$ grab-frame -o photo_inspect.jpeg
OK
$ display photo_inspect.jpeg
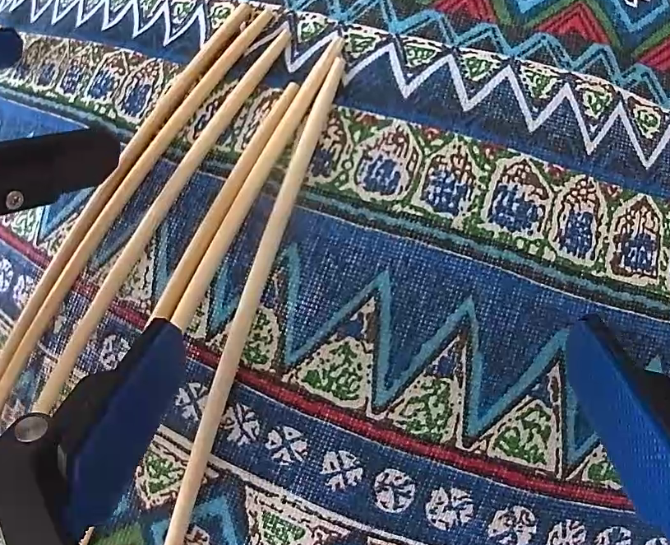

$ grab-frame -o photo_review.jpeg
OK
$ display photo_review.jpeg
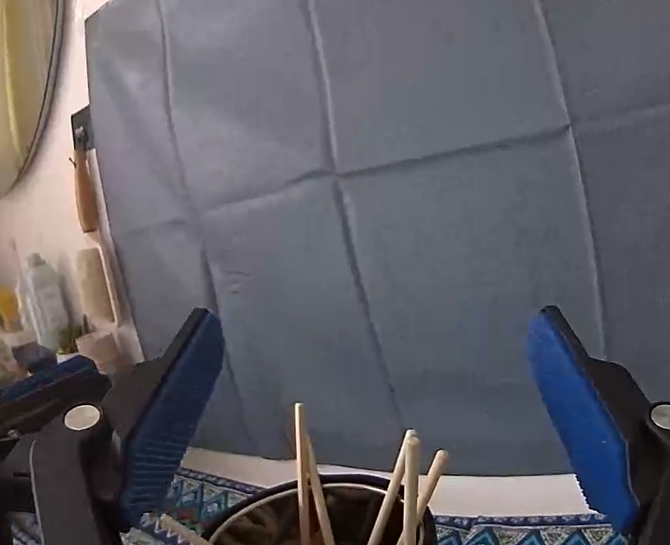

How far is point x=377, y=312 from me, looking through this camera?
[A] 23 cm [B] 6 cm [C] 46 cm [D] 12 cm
C
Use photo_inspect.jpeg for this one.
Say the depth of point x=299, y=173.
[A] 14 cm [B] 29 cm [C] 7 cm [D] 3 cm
A
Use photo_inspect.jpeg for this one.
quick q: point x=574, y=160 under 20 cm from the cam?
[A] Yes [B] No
A
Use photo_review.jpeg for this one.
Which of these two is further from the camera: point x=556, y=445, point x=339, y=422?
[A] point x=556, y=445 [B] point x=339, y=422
B
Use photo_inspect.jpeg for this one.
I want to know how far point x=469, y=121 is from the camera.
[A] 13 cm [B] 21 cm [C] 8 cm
A
